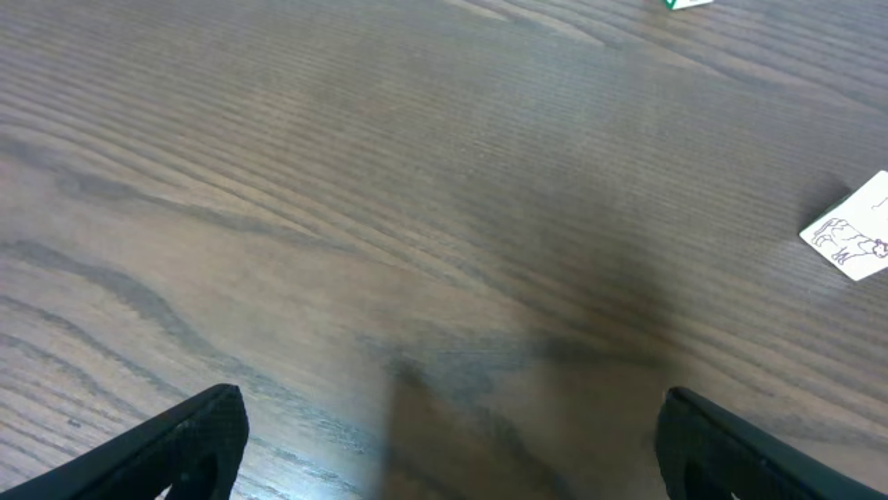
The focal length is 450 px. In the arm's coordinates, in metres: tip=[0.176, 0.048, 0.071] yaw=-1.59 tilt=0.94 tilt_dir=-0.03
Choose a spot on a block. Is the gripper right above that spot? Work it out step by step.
Block: pixel (847, 235)
Where the gripper would land: (440, 444)
Gap right in the picture ≈ 0.175 m
Gap up in the picture ≈ 0.083 m
Picture right, in the arm's axes = (cos(yaw), sin(yaw)) = (cos(-1.59), sin(-1.59)) = (-0.019, -1.000)
Picture up, in the arm's axes = (-sin(yaw), cos(yaw)) = (1.000, -0.019)
Move = gap right × picture right + gap up × picture up = 0.175 × (-0.019, -1.000) + 0.083 × (1.000, -0.019) = (0.080, -0.177) m
Target = tip + move = (0.176, 0.048) + (0.080, -0.177) = (0.256, -0.129) m
Length of the move = √(0.080² + (-0.177)²) = 0.194 m
Lined up (within 0.02 m)? 0.194 ≥ 0.02, so no
